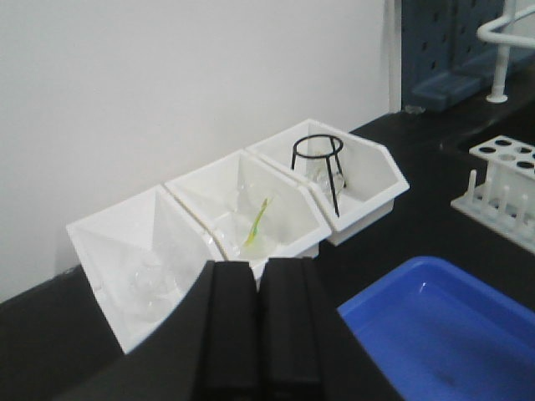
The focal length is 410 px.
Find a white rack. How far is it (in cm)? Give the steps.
Pixel: (501, 180)
Edge pixels: (492, 229), (522, 142)
Size in the image = √((522 - 492)² + (229 - 142)²) = 92 px
Actual size ≈ 14.1 cm
Depth = focal length · actual size / size in the image = 410 · 14.1 / 92 = 62.8 cm
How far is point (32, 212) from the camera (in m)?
0.637
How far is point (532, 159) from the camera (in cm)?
59.1
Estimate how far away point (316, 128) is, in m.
0.774
